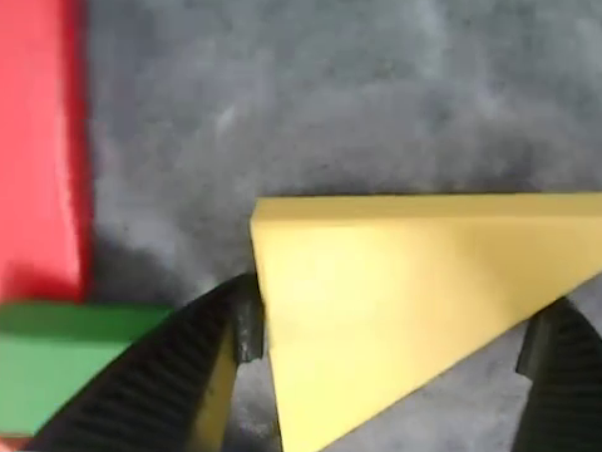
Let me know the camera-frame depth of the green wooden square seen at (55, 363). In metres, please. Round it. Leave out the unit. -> 0.12
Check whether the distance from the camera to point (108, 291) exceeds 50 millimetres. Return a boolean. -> true
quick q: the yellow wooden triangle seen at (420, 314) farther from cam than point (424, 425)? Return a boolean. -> false
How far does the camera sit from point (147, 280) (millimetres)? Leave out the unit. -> 117
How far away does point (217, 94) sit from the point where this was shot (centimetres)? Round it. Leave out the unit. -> 9
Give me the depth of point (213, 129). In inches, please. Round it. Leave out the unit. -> 4
